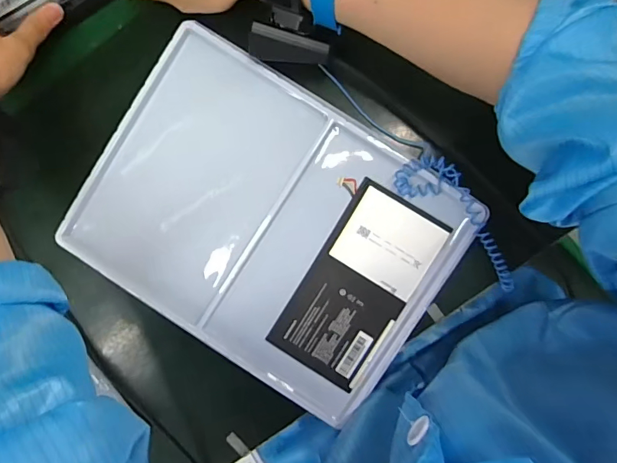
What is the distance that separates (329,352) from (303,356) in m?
0.03

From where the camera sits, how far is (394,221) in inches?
15.42

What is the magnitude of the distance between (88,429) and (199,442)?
0.733 feet

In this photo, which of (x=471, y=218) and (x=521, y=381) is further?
(x=471, y=218)

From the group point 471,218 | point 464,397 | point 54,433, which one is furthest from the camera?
point 471,218

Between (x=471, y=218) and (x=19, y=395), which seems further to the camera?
(x=471, y=218)

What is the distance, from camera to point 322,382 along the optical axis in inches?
15.77

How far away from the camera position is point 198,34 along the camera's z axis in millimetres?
387

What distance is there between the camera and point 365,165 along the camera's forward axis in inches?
15.47

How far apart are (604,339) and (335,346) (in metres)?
0.21

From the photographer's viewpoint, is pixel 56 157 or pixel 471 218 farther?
pixel 56 157

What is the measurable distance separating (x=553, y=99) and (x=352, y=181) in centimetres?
18.3

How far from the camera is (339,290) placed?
1.308ft

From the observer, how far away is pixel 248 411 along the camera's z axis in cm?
41.7

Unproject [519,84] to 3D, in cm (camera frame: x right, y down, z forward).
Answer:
(12.5, -8.7, 26.0)

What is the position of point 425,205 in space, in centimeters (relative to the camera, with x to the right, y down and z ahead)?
(10.5, -2.3, 39.5)

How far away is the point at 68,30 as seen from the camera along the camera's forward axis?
1.348 ft

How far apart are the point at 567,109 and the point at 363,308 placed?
0.746 ft

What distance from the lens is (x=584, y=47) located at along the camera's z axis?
0.24m

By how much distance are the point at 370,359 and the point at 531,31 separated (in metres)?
0.28

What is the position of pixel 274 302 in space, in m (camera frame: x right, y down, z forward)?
(-0.032, 0.066, 0.410)

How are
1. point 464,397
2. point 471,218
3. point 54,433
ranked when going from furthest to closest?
point 471,218 > point 464,397 > point 54,433

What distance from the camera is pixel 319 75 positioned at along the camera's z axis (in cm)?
39.7
